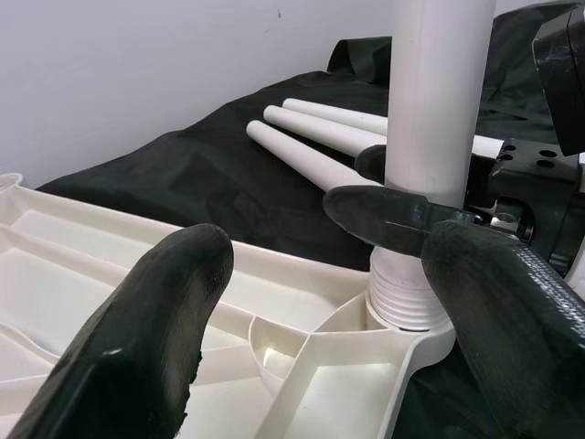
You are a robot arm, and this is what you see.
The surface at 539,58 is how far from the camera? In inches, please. 4.9 inches
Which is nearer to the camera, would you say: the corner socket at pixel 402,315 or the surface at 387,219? the surface at 387,219
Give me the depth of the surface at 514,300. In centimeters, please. 6.5 centimeters
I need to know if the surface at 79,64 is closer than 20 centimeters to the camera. no
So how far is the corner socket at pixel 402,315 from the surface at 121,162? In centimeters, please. 41.8 centimeters
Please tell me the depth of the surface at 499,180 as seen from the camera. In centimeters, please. 16.0 centimeters
